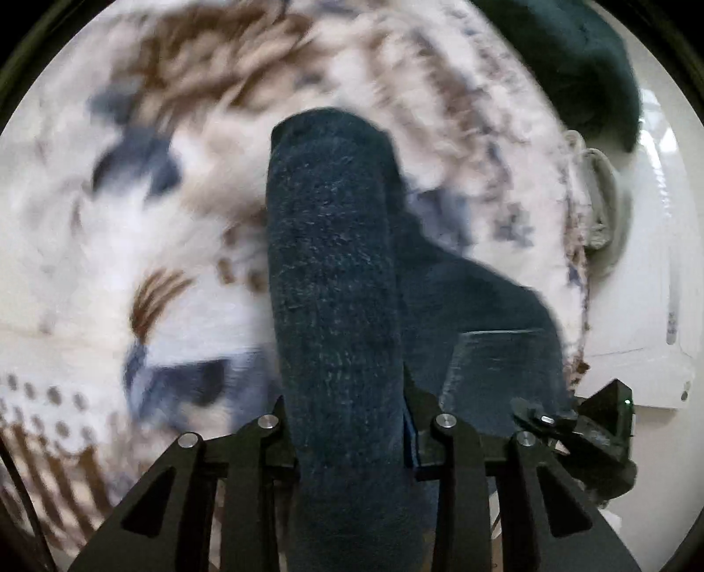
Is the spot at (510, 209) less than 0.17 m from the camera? No
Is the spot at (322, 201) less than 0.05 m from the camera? No
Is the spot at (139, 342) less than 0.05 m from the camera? No
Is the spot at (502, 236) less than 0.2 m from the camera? No
